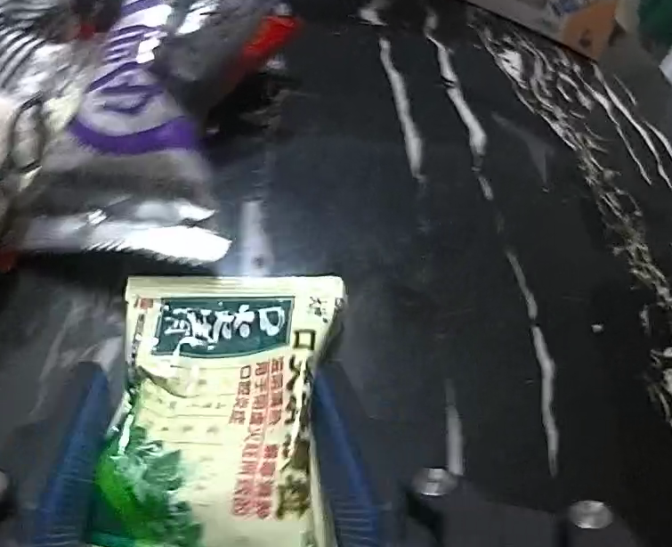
[INFO] pixel (164,395) distance from lens: 118 mm
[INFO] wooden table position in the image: No wooden table visible
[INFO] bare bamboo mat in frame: NO
[INFO] depth of the black marble table @ (531,193): 196 mm
[INFO] pouch in view: YES
